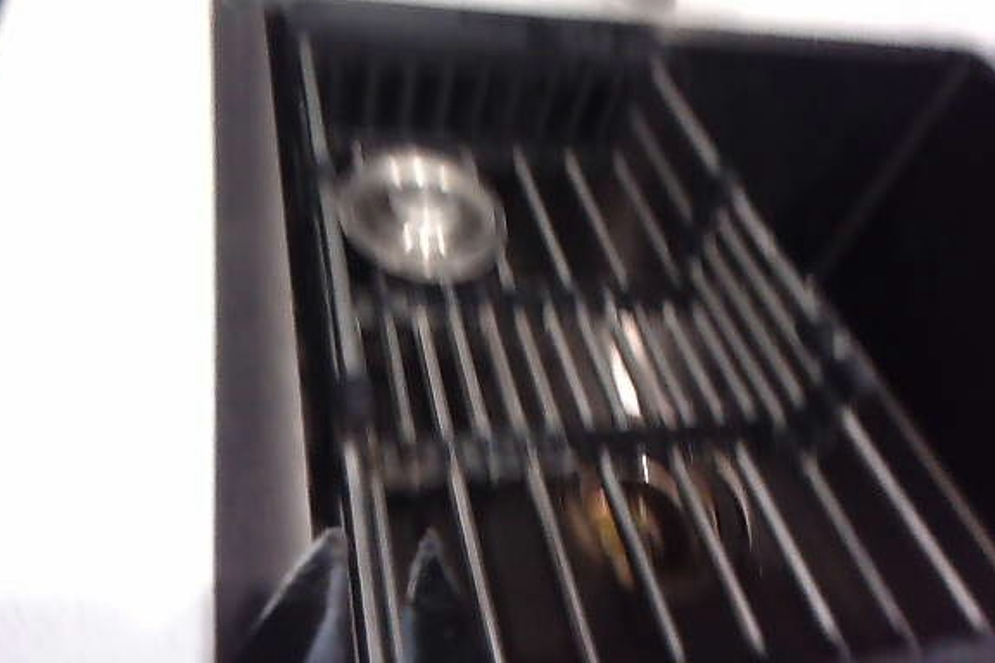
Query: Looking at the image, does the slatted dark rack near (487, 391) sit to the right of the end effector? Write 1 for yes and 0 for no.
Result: 1
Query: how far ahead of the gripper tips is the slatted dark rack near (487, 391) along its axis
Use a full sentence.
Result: Looking down the gripper's axis, the fingertips are behind the slatted dark rack near (487, 391) by 20.5 centimeters.
